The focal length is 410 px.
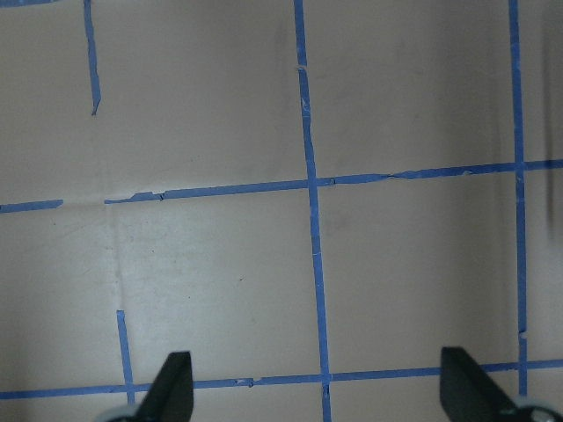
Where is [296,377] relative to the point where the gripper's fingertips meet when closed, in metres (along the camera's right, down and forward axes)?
(0.005, 0.146, 0.342)

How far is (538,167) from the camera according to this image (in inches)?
18.28

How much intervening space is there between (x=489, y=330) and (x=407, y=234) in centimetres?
15.4

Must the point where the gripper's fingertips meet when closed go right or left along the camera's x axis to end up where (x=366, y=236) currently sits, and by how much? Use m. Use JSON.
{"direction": "right", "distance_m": 0.086}

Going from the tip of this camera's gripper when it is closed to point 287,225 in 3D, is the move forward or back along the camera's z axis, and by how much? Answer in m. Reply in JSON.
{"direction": "forward", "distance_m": 0.322}

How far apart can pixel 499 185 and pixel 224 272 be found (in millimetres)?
335

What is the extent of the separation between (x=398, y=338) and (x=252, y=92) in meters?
0.338

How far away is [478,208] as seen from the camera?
0.472 metres

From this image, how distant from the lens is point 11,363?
512 mm

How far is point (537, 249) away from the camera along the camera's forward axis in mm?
475

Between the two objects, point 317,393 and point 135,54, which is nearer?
point 135,54

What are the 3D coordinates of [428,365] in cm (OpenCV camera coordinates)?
(17.7, 18.6, 49.5)

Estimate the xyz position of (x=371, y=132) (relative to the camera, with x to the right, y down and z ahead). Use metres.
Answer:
(0.102, -0.091, 0.467)

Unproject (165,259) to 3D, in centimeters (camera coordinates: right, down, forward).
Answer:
(-14.0, 5.7, 49.1)

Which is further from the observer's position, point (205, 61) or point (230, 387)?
point (230, 387)

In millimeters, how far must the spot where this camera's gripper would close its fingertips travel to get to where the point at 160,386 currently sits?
63

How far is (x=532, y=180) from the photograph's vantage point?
46.6 cm

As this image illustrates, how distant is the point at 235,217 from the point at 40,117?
25.6 centimetres

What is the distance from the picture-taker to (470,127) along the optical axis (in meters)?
0.462

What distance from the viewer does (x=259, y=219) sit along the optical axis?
482mm

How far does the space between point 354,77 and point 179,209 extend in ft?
0.830

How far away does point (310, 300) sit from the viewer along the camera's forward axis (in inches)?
19.33

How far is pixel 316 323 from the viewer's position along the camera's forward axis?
49.4 centimetres

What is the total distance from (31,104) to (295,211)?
0.334m
